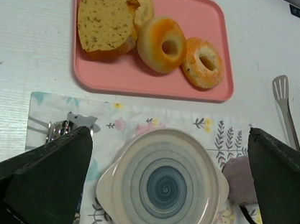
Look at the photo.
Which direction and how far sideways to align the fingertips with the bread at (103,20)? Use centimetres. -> 10.6 centimetres left
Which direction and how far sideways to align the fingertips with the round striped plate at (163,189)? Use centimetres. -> 1.8 centimetres left
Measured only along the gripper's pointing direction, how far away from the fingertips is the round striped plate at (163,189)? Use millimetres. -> 86 millimetres
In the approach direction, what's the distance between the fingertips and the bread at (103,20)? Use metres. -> 0.271 metres
